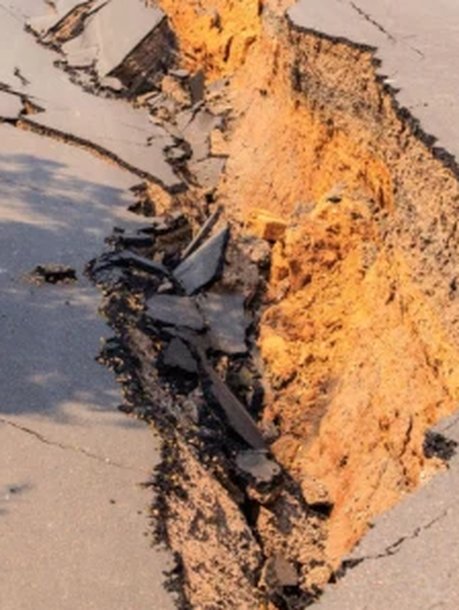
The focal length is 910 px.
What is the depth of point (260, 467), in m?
4.918
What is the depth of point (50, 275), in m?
6.039
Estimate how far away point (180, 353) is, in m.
5.637
